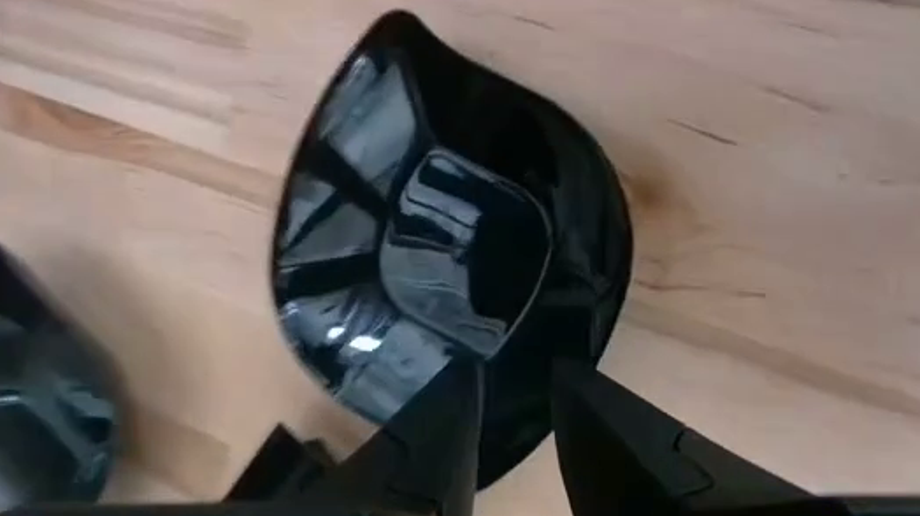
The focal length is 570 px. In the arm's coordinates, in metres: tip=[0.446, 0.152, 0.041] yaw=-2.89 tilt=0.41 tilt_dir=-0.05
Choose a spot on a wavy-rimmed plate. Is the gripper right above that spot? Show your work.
Wavy-rimmed plate: pixel (448, 279)
Where the gripper would land: (545, 348)
Gap right in the image ≈ -0.021 m
Gap up in the image ≈ 0.014 m
Image right, in the arm's axes = (cos(yaw), sin(yaw)) = (cos(-2.89), sin(-2.89)) = (-0.969, -0.249)
Image up, in the arm's axes = (-sin(yaw), cos(yaw)) = (0.249, -0.969)
Move = gap right · image right + gap up · image up = -0.021 · (-0.969, -0.249) + 0.014 · (0.249, -0.969) = (0.024, -0.008) m
Target = tip + move = (0.446, 0.152) + (0.024, -0.008) = (0.470, 0.144) m
Distance to move = √(0.024² + (-0.008)²) = 0.025 m
Lined up (within 0.02 m)? 0.025 ≥ 0.02, so no
